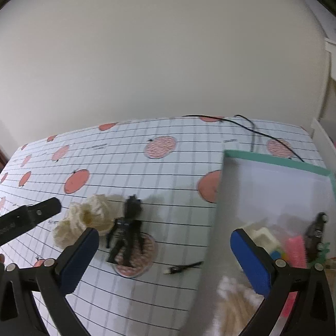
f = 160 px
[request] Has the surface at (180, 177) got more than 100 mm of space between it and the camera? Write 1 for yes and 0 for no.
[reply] 1
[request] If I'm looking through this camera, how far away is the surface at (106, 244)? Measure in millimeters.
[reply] Roughly 203 mm.
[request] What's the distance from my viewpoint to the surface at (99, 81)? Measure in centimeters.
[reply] The camera is 38.6 cm from the surface at (99, 81).
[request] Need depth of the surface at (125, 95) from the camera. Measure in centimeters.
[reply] 42.0 cm or so.
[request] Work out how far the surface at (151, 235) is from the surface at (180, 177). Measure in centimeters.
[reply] It comes to 10.8 cm.
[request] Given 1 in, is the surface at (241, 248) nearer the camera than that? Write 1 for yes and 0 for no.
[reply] 0
